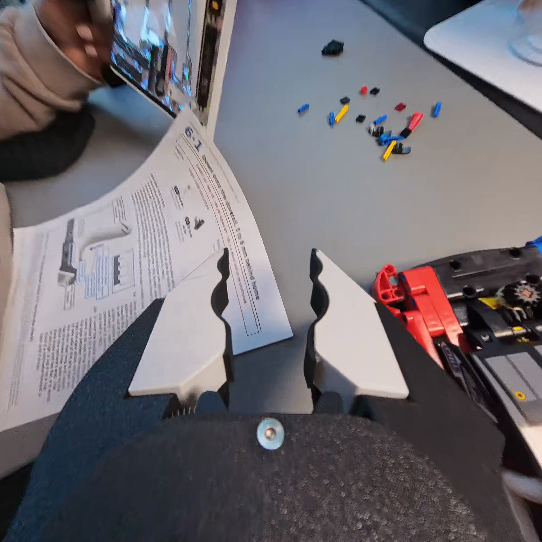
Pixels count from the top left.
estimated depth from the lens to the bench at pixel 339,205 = 22 cm
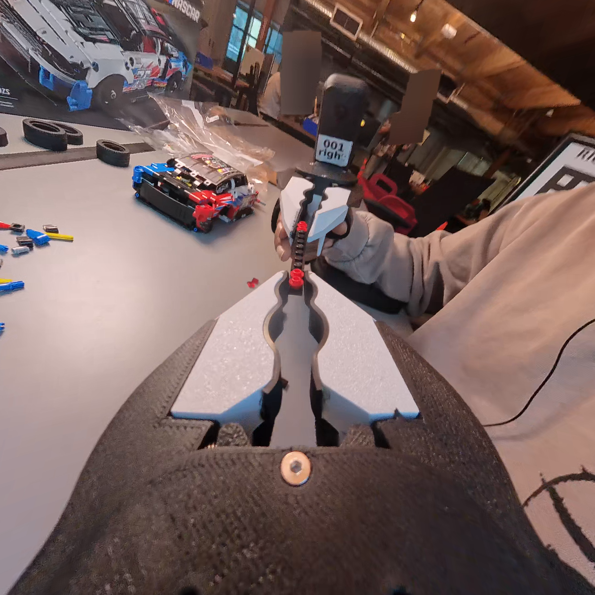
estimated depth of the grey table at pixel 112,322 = 21 cm
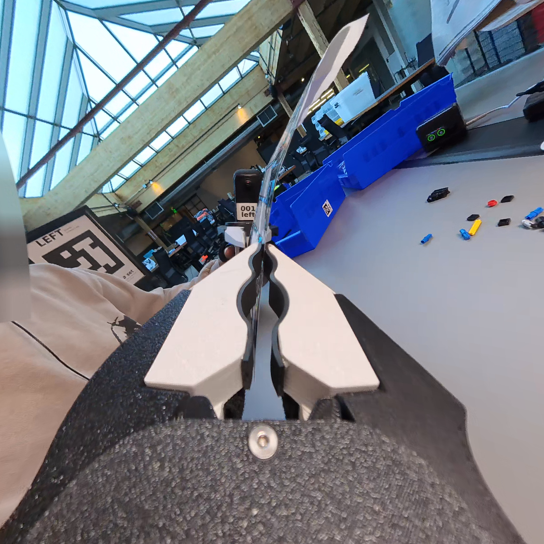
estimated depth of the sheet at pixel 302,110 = 13 cm
